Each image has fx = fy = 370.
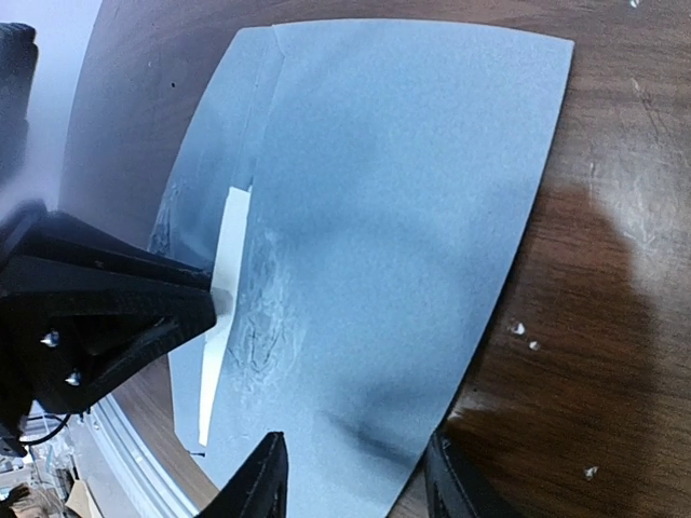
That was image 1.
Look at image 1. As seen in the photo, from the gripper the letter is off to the left.
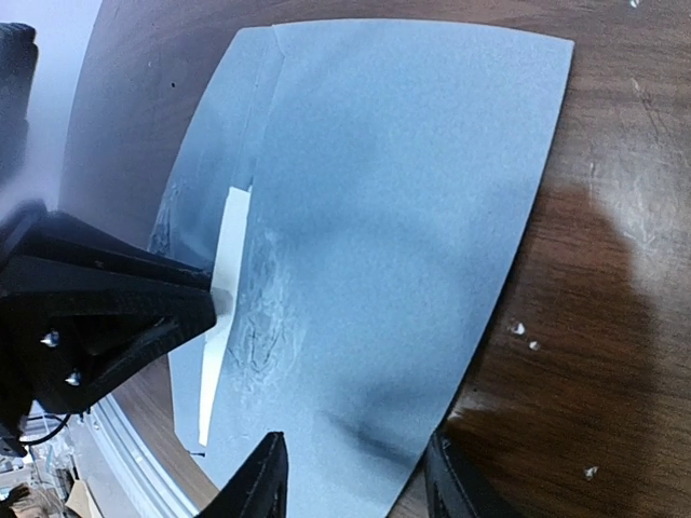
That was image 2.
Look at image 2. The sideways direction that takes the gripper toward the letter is left.
